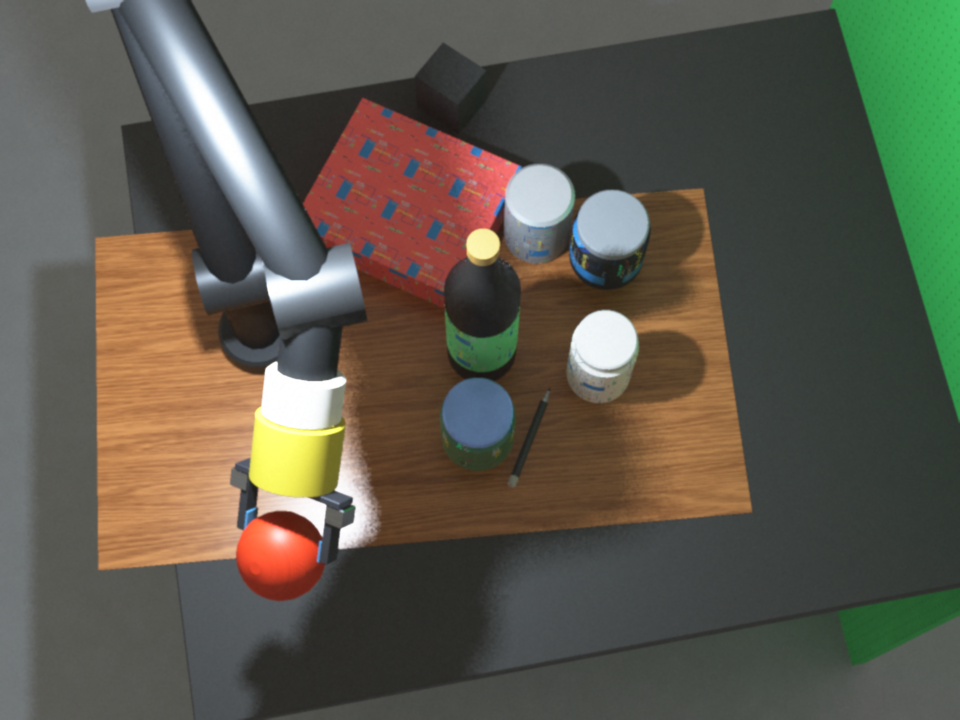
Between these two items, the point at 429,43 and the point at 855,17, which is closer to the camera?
the point at 855,17

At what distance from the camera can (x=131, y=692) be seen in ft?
7.211

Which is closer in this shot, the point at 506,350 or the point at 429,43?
the point at 506,350

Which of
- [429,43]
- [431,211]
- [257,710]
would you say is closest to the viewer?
[257,710]

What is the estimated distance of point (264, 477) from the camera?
1246 millimetres

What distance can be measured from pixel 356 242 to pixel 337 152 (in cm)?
11.1

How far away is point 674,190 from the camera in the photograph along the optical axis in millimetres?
1707

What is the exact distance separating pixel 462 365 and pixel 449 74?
1.104ft

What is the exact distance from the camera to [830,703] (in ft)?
7.205

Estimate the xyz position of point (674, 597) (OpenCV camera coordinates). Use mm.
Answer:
(204, 249, 1559)

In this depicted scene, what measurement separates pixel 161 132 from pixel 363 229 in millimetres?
411

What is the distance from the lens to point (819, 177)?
171.3cm

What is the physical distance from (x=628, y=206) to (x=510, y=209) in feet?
0.416

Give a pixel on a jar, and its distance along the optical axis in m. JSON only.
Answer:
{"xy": [602, 356], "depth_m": 1.518}

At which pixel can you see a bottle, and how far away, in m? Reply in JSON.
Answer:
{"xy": [482, 310], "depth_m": 1.440}

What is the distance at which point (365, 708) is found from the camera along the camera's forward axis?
2.192 metres

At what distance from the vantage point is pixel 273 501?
1.589m

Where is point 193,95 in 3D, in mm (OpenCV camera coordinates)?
(-217, -200, 1128)

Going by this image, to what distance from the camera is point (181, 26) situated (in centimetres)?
110.8
